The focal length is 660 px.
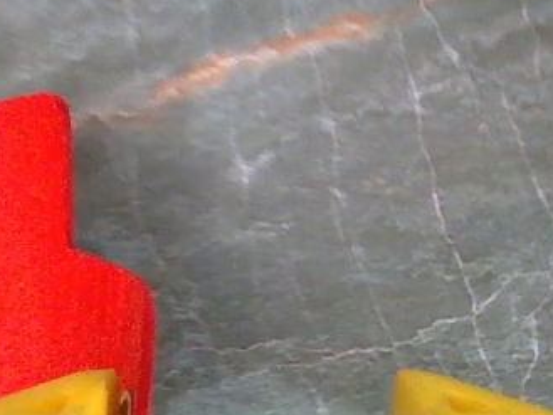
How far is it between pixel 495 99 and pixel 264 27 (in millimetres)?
52

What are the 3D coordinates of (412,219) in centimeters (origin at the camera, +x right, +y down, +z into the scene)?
(2.7, 0.2, 13.3)

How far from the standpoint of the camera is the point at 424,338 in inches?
5.13

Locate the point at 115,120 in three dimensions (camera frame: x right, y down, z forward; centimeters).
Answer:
(-3.9, -2.1, 15.6)

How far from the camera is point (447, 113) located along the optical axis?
131 millimetres

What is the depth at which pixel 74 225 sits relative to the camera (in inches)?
6.19

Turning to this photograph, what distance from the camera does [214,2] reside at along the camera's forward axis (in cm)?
15.0

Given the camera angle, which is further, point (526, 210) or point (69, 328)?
point (69, 328)

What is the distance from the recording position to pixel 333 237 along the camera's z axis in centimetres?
13.7

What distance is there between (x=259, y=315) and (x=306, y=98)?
47mm

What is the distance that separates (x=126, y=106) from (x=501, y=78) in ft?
0.277

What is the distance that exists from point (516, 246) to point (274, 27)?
68mm

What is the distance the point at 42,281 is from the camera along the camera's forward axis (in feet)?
0.500

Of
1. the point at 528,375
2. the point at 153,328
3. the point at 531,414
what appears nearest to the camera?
the point at 531,414

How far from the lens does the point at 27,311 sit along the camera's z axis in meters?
0.153

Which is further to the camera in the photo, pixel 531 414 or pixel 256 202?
pixel 256 202

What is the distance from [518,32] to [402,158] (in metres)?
0.033

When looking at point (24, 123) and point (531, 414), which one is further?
point (24, 123)

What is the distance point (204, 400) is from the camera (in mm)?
144

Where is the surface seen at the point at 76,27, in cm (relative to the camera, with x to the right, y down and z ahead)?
(-5.1, -4.5, 16.1)

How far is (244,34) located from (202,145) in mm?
27

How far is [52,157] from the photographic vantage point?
0.155 m

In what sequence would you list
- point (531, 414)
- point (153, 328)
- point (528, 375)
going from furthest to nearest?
point (153, 328), point (528, 375), point (531, 414)
